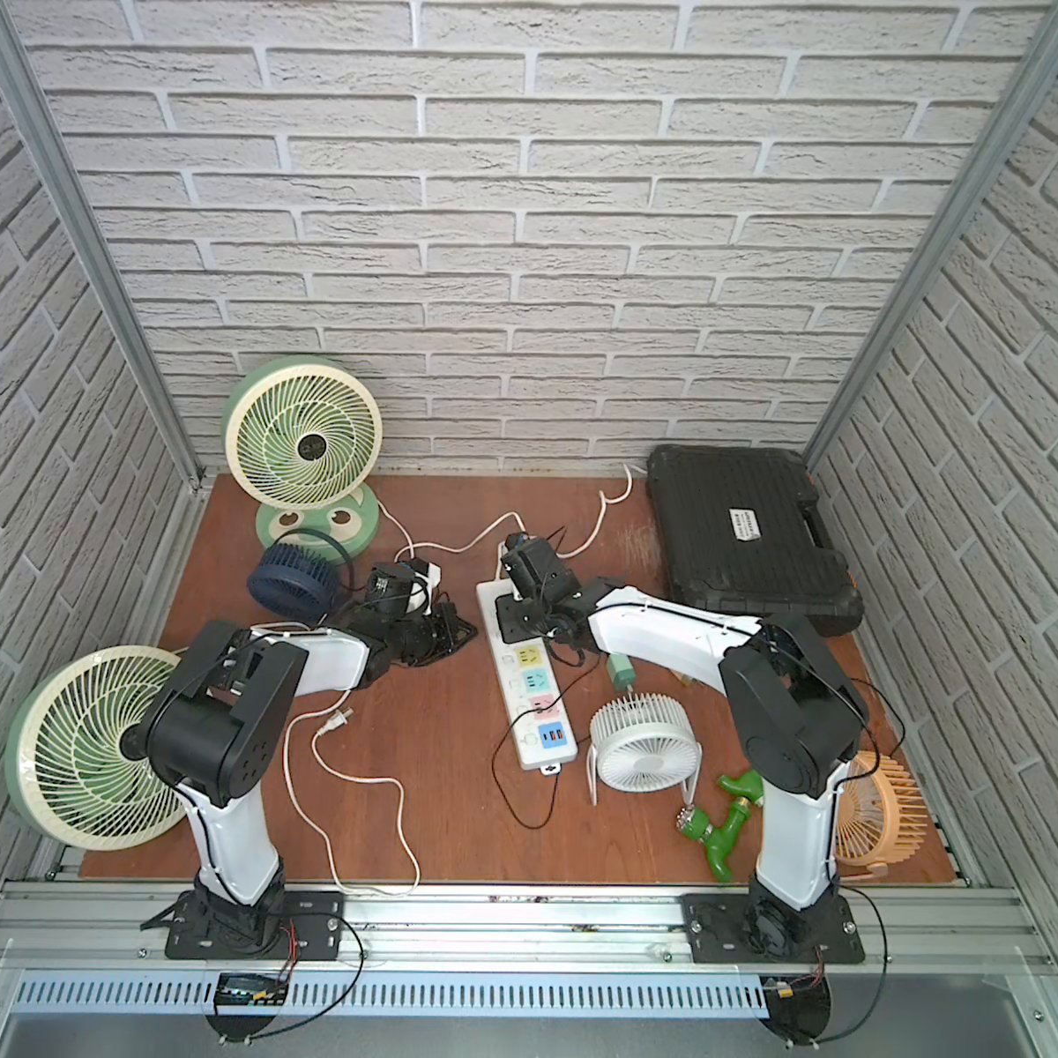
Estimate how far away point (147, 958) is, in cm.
73.8
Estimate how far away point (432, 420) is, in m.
1.166
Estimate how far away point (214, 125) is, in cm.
80.4
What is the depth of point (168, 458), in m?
1.186
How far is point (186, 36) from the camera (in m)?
0.731
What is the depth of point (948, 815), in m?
0.895
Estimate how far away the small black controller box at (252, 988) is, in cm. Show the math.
True size ≈ 8.4 cm
Edge pixels: (217, 988), (287, 988)
Apparent size = 287 - 217 = 70 px
Focal length ≈ 640 px
Depth = focal length · true size / apparent size = 640 · 8.4 / 70 = 76.8 cm
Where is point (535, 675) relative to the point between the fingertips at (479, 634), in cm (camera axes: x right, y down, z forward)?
8.2, 5.8, -1.5
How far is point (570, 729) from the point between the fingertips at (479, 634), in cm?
18.7
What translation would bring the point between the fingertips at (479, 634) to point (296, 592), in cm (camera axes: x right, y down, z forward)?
-26.8, -6.4, -1.4
